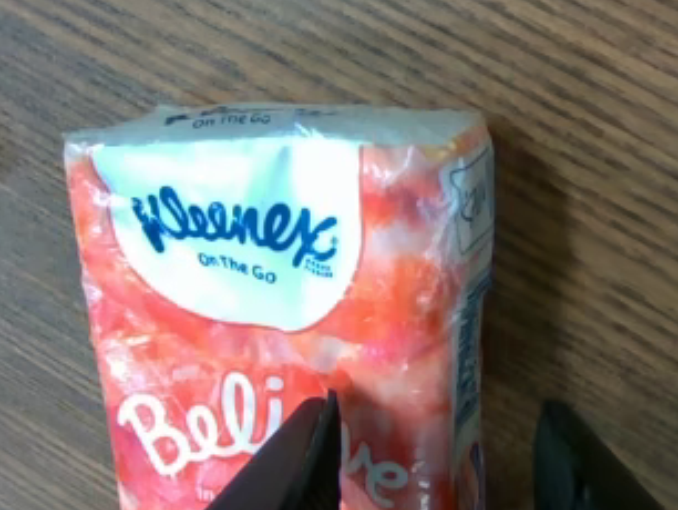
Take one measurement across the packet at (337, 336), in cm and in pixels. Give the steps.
Actual size: about 5.6 cm
Endpoints: (92, 334), (477, 338)
Size in the image = sqrt((477 - 92)^2 + (338 - 334)^2) = 385 px
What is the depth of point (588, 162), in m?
0.10
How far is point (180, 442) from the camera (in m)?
0.10
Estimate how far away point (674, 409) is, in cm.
11.2
